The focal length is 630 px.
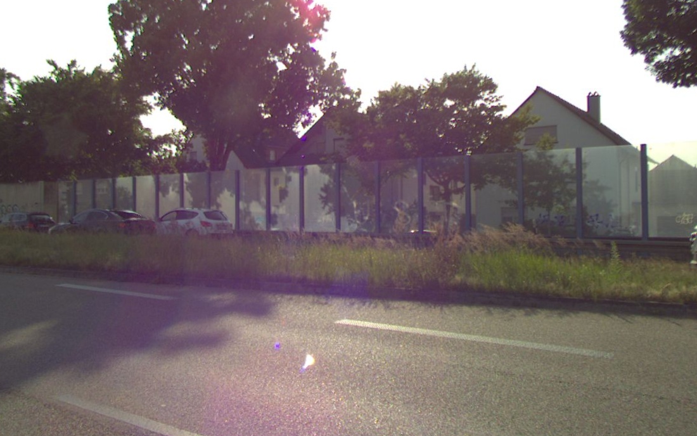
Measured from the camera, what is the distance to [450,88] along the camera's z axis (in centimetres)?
2912

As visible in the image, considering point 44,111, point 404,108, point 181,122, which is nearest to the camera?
point 404,108

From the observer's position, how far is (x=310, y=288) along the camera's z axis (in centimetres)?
1003

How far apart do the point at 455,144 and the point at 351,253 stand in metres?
19.2

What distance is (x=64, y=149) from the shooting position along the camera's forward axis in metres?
40.3

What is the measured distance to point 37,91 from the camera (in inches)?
1819

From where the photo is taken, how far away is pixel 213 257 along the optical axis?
11.1m

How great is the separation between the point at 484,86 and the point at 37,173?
3412 cm

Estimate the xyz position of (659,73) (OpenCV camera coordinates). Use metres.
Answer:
(10.70, -4.87, 22.77)

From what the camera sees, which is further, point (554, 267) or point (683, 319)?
point (554, 267)

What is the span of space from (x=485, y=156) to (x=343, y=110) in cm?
975

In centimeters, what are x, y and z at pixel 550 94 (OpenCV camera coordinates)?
(1395, -839, 4515)

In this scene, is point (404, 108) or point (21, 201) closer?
point (404, 108)

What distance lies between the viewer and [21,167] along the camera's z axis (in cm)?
4569

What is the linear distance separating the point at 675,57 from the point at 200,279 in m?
19.1

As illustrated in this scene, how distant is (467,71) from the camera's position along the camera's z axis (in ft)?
96.4

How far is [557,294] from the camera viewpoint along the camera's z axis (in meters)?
8.85

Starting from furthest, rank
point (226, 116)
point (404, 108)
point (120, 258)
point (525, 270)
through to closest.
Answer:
point (226, 116), point (404, 108), point (120, 258), point (525, 270)

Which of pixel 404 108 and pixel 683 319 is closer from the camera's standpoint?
pixel 683 319

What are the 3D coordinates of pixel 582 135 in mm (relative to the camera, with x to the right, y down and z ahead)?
(15679, -5447, 44117)

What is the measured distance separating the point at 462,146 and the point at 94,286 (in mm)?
21024

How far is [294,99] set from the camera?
3537cm

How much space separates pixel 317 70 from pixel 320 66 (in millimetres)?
684
